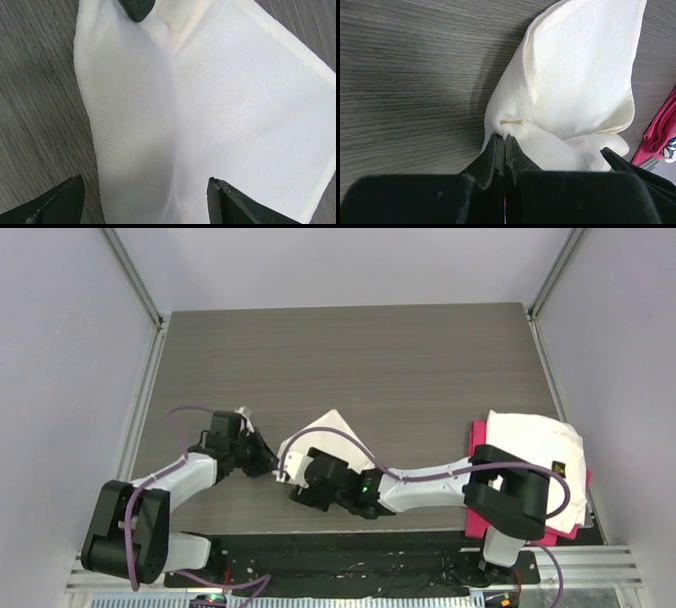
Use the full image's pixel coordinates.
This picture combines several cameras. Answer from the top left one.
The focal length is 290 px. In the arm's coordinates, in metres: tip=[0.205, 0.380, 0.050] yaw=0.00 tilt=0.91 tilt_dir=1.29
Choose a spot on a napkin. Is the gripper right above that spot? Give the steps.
Napkin: at (254, 101)
Spot straight below the gripper: (133, 182)
Error right in the picture ≈ 0.089 m
Error up in the picture ≈ 0.054 m
Picture right, in the arm's axes = (cos(yaw), sin(yaw)) = (cos(0.00), sin(0.00)) = (1.000, 0.000)
Picture up, in the arm's axes = (-sin(yaw), cos(yaw)) = (0.000, 1.000)
Move = error right × picture right + error up × picture up = 0.089 × (1.000, 0.000) + 0.054 × (0.000, 1.000) = (0.089, 0.054) m
New position = tip + move = (0.205, 0.380) + (0.089, 0.054) = (0.294, 0.434) m
Distance to move = √(0.089² + 0.054²) = 0.104 m
Lined up (within 0.02 m)? 0.104 ≥ 0.02, so no
